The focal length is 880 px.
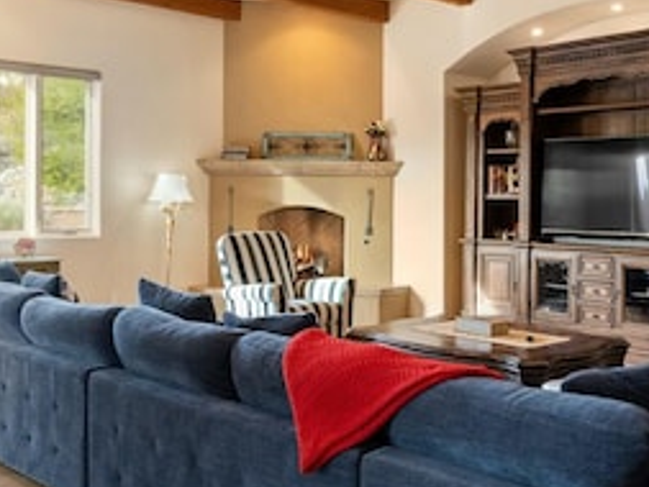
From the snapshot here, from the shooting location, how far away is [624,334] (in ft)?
20.7

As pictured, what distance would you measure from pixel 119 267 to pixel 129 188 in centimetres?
66

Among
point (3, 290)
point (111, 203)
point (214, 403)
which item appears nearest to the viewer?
point (214, 403)

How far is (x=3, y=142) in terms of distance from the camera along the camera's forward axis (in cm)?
713

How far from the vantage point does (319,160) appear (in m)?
7.91

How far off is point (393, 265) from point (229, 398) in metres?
5.43

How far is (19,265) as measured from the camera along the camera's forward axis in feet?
22.1

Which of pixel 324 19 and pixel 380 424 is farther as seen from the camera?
pixel 324 19

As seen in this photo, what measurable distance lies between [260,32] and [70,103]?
1.76 m

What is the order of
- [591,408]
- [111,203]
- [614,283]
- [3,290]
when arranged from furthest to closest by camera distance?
[111,203]
[614,283]
[3,290]
[591,408]

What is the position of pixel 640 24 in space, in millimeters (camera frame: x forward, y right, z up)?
(6844, 2583, 1799)

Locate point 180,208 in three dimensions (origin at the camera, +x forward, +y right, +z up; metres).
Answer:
(7.87, -1.21, 0.31)

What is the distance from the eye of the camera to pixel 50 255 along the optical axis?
23.7 ft

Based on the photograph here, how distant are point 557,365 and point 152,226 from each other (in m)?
4.35

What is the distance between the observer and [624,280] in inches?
248

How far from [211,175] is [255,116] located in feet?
2.16

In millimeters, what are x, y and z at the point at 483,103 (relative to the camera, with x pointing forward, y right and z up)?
(7371, 1369, 1201)

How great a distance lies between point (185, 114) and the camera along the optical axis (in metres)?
7.82

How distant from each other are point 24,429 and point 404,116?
500 centimetres

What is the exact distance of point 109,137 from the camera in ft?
24.4

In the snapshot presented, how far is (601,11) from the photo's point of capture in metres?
6.60

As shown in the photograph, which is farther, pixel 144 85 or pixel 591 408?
pixel 144 85

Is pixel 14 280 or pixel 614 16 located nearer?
pixel 14 280
